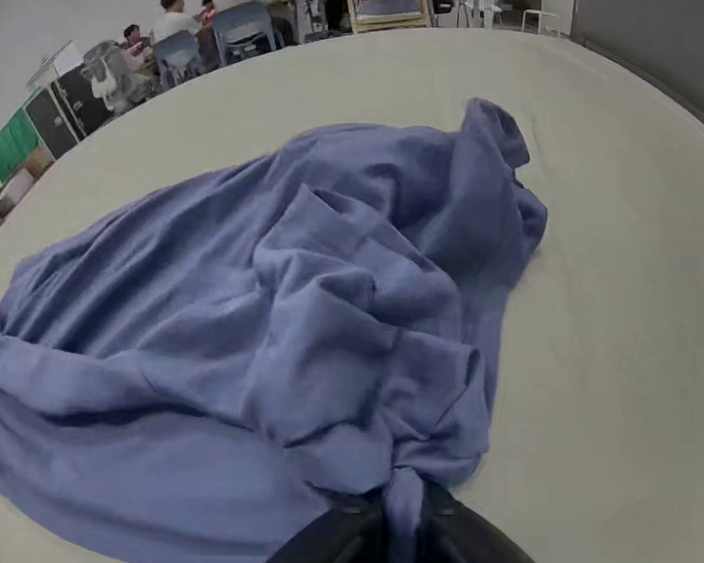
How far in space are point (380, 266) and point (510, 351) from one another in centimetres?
7.2

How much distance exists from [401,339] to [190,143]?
1.457 feet

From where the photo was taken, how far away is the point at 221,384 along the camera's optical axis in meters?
0.12

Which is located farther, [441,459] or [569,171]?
[569,171]

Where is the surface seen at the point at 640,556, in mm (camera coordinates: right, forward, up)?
(110, 62, -100)

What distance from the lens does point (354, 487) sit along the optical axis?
0.276ft

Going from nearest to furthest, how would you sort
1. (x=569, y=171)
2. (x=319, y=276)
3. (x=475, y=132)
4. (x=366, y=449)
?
(x=366, y=449), (x=319, y=276), (x=475, y=132), (x=569, y=171)

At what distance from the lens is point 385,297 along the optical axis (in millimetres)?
112

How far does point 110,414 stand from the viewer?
128 millimetres

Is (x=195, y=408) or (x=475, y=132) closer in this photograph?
(x=195, y=408)

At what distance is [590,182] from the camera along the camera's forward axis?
0.682 ft

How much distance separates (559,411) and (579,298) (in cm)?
6.5

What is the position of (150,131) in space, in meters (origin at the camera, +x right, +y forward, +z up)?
(-0.405, 0.569, 0.318)

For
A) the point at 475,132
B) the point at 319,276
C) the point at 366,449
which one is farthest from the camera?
the point at 475,132

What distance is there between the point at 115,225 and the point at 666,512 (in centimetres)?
34.2

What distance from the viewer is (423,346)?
0.351 feet

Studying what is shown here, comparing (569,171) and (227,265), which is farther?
(569,171)

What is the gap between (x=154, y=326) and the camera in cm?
15.2

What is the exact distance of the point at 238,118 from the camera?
43.3 cm

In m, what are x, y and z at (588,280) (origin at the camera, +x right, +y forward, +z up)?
(0.126, 0.152, 0.006)

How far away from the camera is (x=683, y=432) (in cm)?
8.7

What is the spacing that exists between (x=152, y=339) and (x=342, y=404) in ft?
0.31

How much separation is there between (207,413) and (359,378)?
64mm
